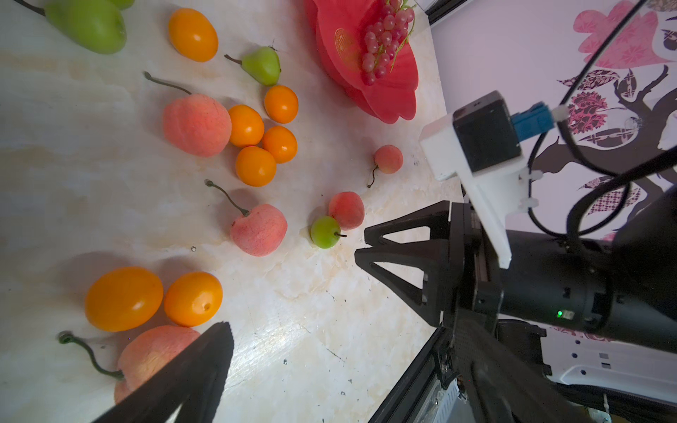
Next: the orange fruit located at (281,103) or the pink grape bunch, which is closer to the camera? orange fruit
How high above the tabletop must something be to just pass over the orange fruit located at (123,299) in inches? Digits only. 1.2
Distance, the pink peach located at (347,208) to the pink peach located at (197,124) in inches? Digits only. 6.1
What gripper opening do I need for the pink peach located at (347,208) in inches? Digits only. 1.6
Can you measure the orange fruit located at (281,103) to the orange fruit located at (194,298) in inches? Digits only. 6.5
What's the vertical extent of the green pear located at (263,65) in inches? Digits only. 1.1
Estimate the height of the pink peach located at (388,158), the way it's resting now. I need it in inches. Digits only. 1.6
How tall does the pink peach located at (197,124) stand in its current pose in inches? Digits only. 1.6
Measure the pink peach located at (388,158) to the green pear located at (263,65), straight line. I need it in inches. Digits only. 7.7
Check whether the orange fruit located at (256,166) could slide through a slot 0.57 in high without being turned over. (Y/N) N
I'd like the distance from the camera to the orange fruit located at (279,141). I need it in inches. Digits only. 8.4
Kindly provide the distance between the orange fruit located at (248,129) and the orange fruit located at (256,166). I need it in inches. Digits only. 1.1
